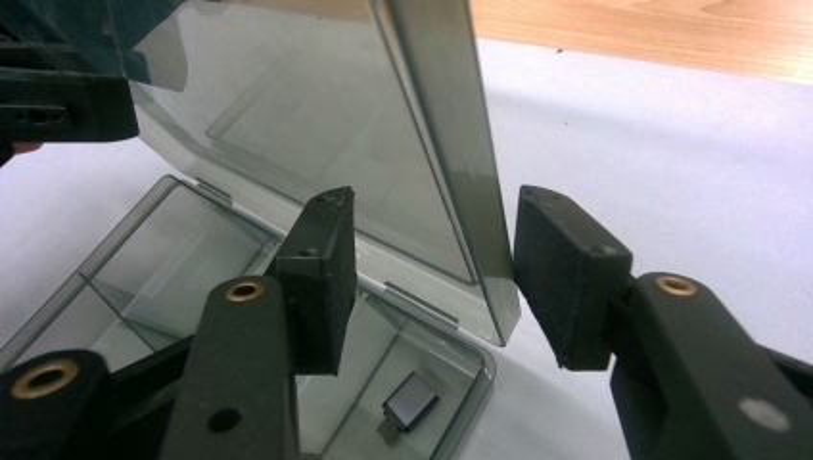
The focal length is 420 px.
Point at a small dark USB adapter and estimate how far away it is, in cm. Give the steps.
Location: (411, 403)
Edge pixels: (380, 433), (427, 385)
Size in the image = sqrt((427 - 380)^2 + (433 - 385)^2) = 67 px
True size ≈ 2.7 cm
Depth = focal length * true size / size in the image = 420 * 2.7 / 67 = 16.9 cm
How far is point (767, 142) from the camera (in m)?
0.177
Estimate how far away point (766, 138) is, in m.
0.178
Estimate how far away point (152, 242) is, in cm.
22.0
